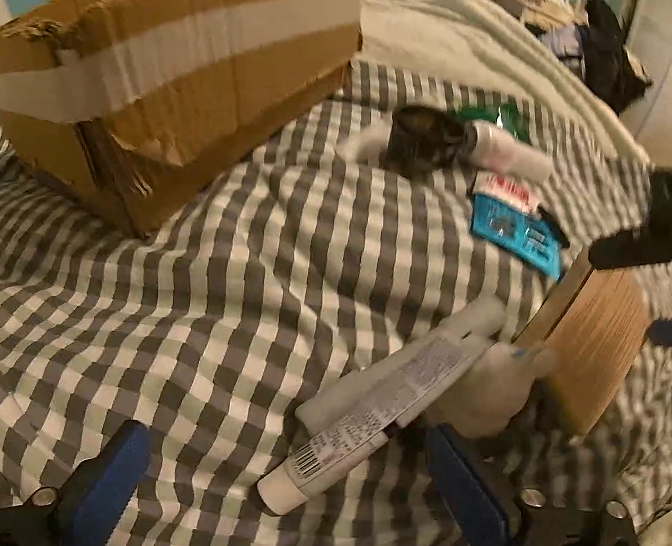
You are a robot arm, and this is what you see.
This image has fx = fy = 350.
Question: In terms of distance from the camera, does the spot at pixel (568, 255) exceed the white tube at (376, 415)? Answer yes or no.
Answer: yes

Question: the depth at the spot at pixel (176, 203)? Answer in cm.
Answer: around 19.0 centimeters

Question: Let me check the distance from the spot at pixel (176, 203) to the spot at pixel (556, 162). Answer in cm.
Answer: around 37.2 centimeters

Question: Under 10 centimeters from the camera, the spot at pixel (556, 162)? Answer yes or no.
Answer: no

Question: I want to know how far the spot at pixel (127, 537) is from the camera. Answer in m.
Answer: around 0.085 meters

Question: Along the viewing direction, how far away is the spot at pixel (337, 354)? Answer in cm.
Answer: around 16.1 centimeters

